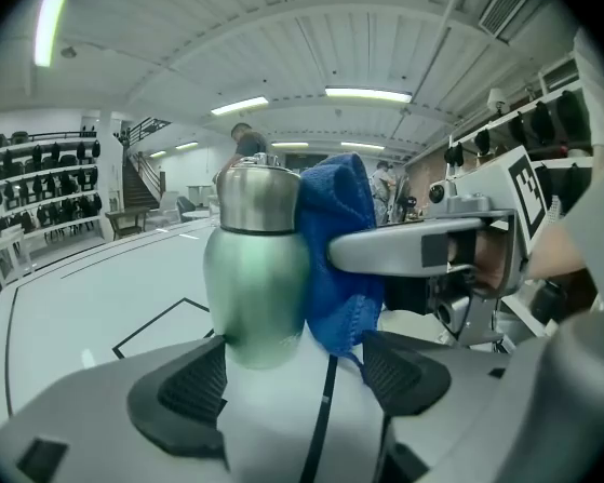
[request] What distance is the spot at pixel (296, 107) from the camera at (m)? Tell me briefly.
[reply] Its depth is about 2.65 m.
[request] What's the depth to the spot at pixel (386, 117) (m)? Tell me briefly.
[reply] The camera is 2.75 m from the spot at pixel (386, 117).
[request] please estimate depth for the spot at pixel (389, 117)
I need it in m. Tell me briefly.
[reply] 2.72 m or so.
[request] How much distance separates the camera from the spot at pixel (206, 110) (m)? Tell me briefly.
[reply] Looks like 2.78 m.
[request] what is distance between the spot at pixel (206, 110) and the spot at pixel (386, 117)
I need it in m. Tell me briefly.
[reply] Somewhere around 3.84 m.
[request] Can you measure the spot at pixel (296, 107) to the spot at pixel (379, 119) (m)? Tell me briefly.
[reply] Estimated: 1.78 m.
